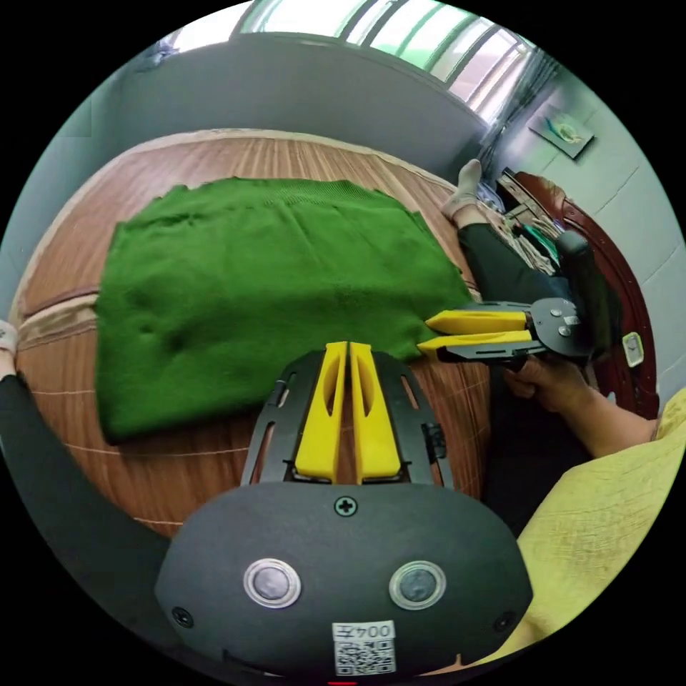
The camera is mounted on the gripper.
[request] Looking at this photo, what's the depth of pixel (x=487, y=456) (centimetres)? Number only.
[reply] 24.6
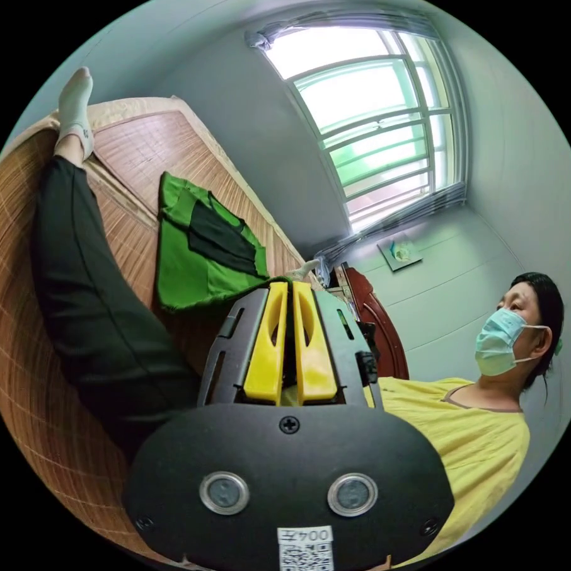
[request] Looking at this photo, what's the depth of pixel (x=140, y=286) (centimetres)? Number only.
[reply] 30.8
